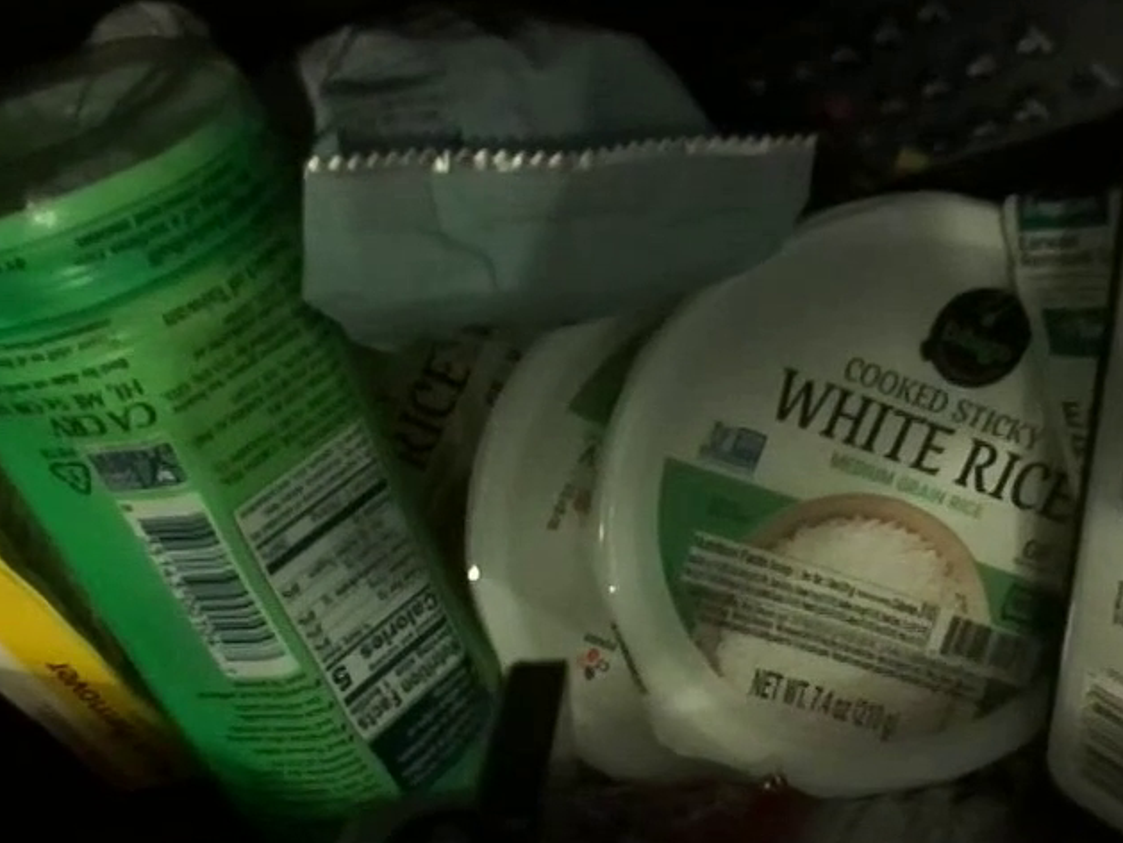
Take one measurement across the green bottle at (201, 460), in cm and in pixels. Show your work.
Actual size ~ 6.0 cm
Edge pixels: (60, 545), (355, 368)
Size in the image = sqrt((355 - 60)**2 + (545 - 368)**2) = 344 px
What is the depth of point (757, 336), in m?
0.268
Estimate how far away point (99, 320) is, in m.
0.207
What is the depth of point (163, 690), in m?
0.255
